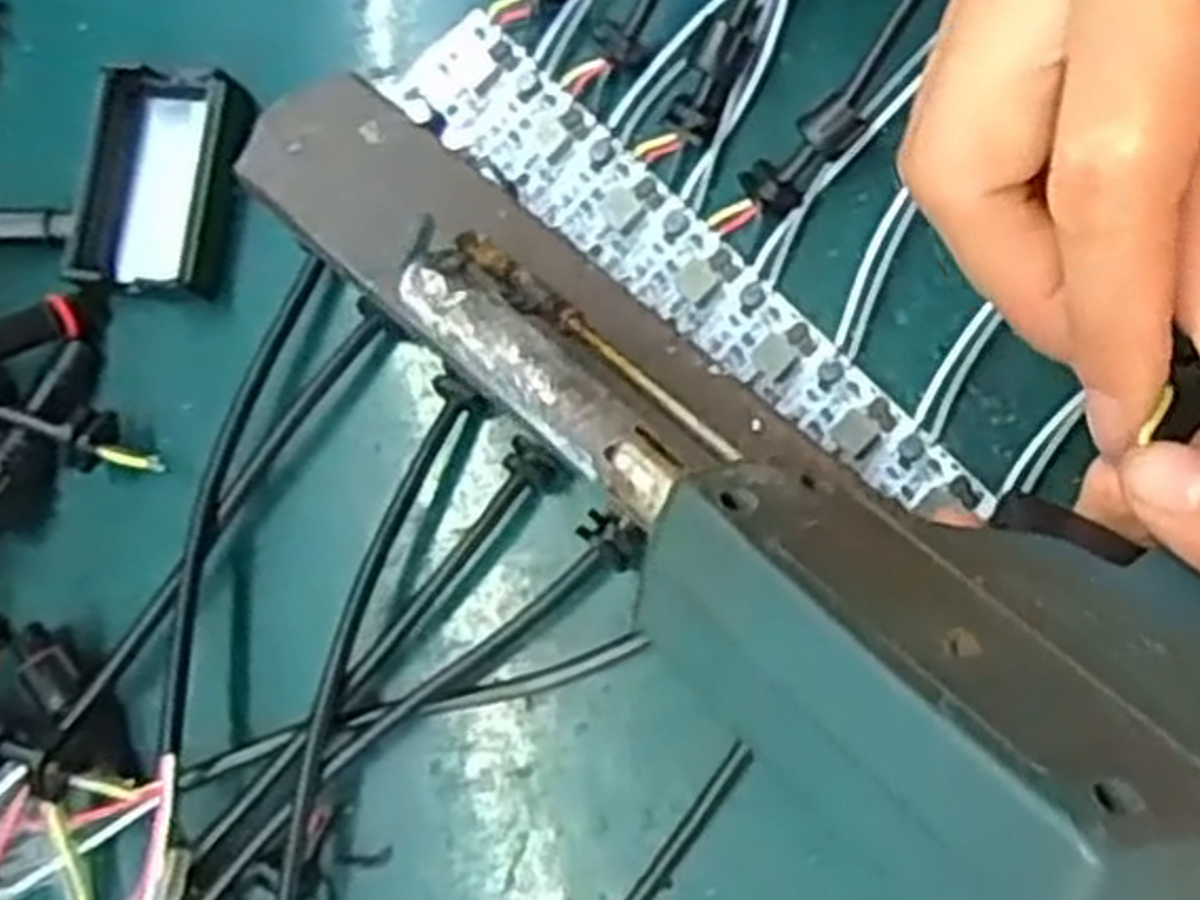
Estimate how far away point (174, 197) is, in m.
0.31
